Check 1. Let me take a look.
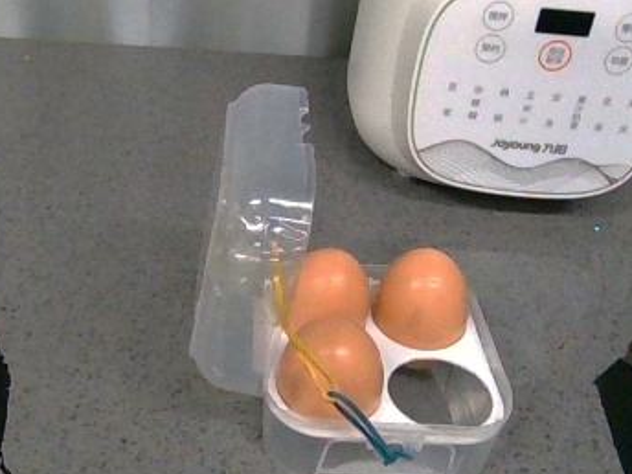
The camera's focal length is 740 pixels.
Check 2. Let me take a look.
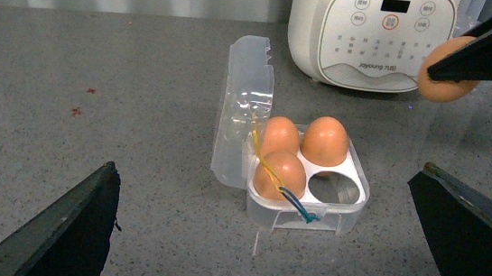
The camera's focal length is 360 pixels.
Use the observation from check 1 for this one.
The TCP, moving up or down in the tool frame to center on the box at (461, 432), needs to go 14.3cm down.
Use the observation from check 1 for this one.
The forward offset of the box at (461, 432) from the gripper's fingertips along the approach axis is 12.2cm.
